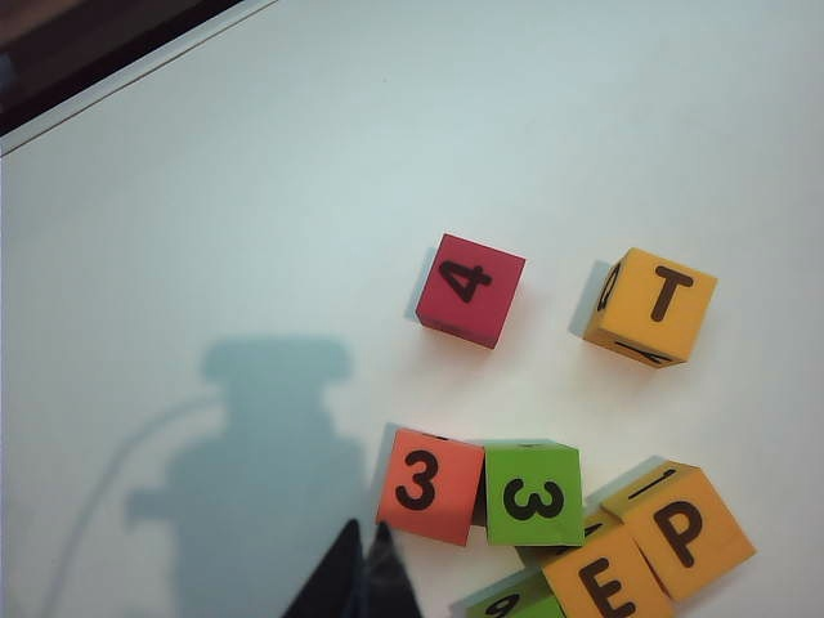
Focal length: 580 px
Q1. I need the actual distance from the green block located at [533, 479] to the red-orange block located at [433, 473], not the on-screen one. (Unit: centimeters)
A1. 5.4 cm

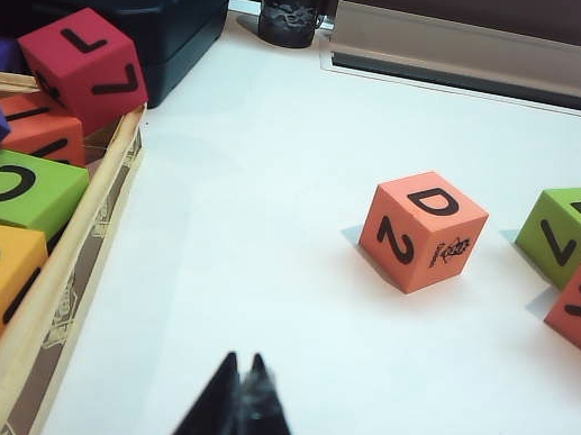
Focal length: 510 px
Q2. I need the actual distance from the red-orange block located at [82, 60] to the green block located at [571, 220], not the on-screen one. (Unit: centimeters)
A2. 32.5 cm

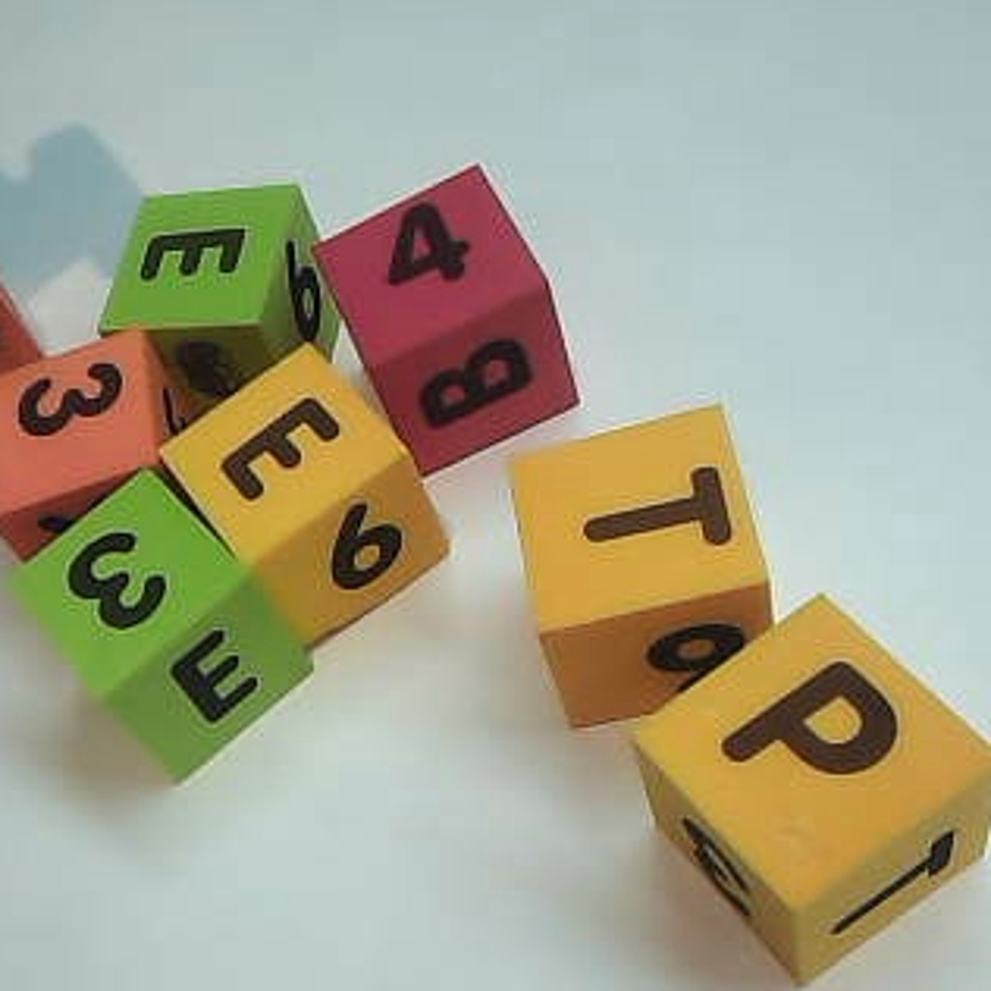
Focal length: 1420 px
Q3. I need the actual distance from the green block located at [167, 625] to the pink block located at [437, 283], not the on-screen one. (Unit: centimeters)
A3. 11.6 cm

